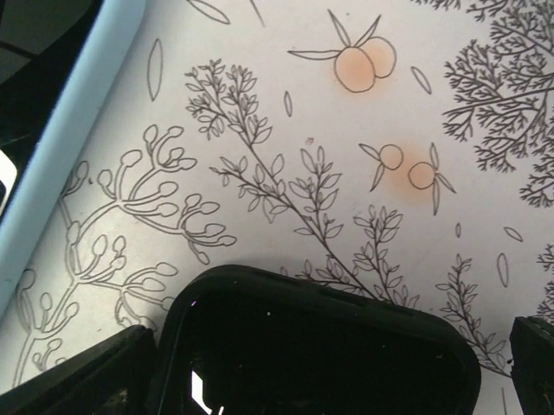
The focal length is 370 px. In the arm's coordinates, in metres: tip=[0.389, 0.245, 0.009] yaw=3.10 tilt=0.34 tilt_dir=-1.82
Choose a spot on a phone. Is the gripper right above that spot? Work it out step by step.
Phone: pixel (283, 346)
Where the gripper would land: (337, 342)
Gap right in the image ≈ -0.013 m
Gap up in the image ≈ 0.000 m
Image right, in the arm's axes = (cos(yaw), sin(yaw)) = (cos(3.10), sin(3.10)) = (-0.999, 0.042)
Image up, in the arm's axes = (-sin(yaw), cos(yaw)) = (-0.042, -0.999)
Move = gap right × image right + gap up × image up = -0.013 × (-0.999, 0.042) + 0.000 × (-0.042, -0.999) = (0.013, -0.001) m
Target = tip + move = (0.389, 0.245) + (0.013, -0.001) = (0.402, 0.244) m
Length of the move = √(0.013² + (-0.001)²) = 0.013 m
Lined up (within 0.02 m)? 0.013 < 0.02, so yes
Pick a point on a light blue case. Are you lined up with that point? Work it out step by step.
Light blue case: pixel (118, 22)
Where the gripper would land: (337, 342)
Gap right in the image ≈ -0.046 m
Gap up in the image ≈ 0.076 m
Image right, in the arm's axes = (cos(yaw), sin(yaw)) = (cos(3.10), sin(3.10)) = (-0.999, 0.042)
Image up, in the arm's axes = (-sin(yaw), cos(yaw)) = (-0.042, -0.999)
Move = gap right × image right + gap up × image up = -0.046 × (-0.999, 0.042) + 0.076 × (-0.042, -0.999) = (0.043, -0.078) m
Target = tip + move = (0.389, 0.245) + (0.043, -0.078) = (0.432, 0.167) m
Length of the move = √(0.043² + (-0.078)²) = 0.089 m
Lined up (within 0.02 m)? 0.089 ≥ 0.02, so no
